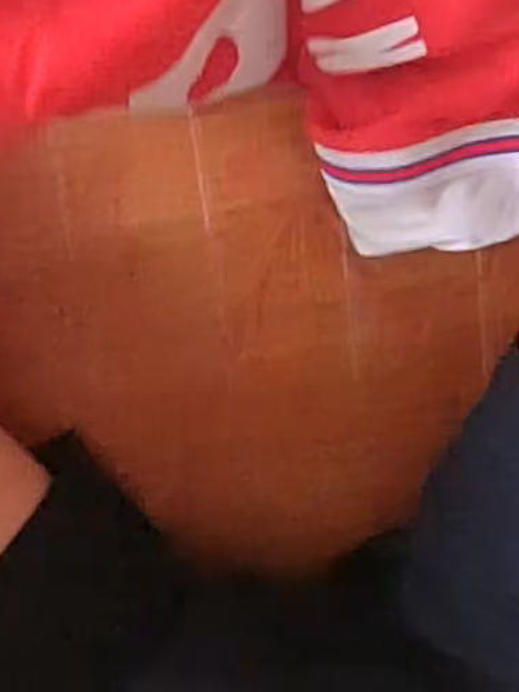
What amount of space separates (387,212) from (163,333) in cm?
11.8

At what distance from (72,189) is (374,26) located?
5.79 inches

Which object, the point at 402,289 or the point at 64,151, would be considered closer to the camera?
the point at 64,151

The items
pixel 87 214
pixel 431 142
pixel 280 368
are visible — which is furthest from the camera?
pixel 280 368

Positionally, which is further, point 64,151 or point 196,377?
point 196,377

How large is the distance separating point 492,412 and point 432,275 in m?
0.064

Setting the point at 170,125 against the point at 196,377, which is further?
the point at 196,377

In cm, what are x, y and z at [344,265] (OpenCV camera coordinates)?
(3.8, -3.7, 38.2)

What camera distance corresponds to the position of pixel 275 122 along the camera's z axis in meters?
0.353

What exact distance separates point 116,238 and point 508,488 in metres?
0.197

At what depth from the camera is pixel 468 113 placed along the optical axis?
0.317m

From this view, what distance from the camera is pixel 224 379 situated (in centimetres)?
39.6

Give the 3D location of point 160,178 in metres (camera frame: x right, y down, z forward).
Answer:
(-0.043, -0.073, 0.357)

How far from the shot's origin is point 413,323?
399 mm

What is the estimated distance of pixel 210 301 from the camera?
381 millimetres

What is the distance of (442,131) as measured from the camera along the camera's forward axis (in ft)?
1.057

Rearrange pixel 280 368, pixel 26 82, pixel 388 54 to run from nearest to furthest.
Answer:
pixel 26 82 → pixel 388 54 → pixel 280 368

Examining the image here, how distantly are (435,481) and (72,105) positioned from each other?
0.811 ft

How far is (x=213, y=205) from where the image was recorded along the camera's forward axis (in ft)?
1.190

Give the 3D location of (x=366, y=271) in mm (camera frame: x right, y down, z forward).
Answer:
(48, -35, 385)

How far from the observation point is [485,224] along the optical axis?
32.9 centimetres

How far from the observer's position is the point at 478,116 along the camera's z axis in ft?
1.042

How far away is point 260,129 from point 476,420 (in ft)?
0.522
